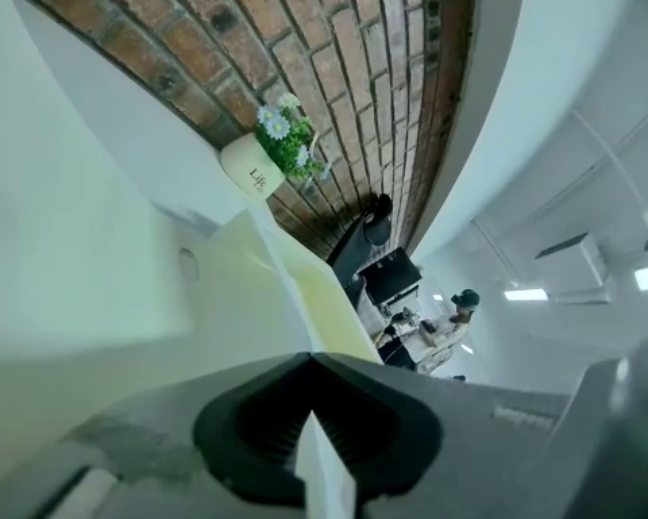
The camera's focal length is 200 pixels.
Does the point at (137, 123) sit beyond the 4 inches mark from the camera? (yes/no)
yes

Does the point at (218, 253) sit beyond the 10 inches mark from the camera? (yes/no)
no

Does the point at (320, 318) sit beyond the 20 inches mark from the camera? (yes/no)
no

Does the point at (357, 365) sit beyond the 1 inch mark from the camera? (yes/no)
yes

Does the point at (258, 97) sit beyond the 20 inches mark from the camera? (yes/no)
no

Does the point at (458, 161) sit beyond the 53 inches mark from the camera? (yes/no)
no

